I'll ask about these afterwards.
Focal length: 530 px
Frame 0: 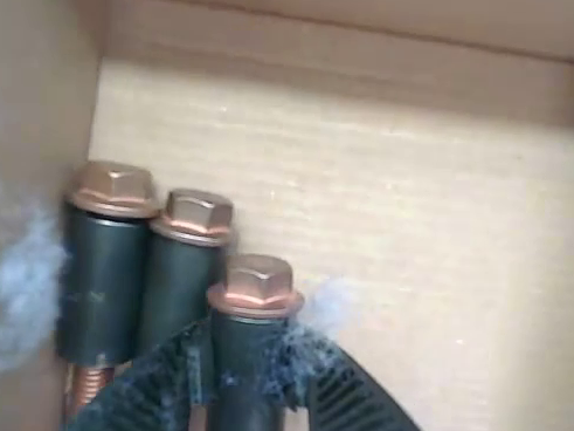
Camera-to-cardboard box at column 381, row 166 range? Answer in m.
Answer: Around 0.138 m
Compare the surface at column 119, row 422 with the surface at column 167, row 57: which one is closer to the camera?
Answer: The surface at column 119, row 422
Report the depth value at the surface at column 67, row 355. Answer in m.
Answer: Around 0.119 m
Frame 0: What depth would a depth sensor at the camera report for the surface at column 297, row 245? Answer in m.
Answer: Around 0.139 m
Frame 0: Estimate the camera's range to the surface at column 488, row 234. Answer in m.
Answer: Around 0.141 m
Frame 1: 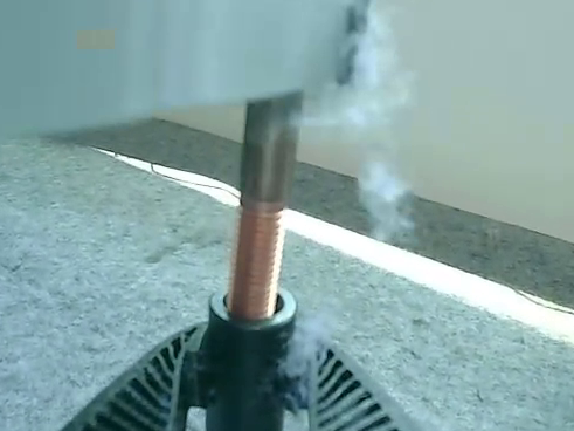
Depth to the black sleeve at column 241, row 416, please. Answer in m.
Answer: Around 0.112 m
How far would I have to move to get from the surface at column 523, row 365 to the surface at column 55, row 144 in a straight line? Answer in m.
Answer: Around 0.486 m
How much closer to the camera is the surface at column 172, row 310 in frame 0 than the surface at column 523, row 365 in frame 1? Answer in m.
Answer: 0.193 m
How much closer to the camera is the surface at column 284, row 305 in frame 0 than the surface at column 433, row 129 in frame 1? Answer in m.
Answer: 0.368 m
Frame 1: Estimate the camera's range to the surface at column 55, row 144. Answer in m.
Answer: Around 0.559 m
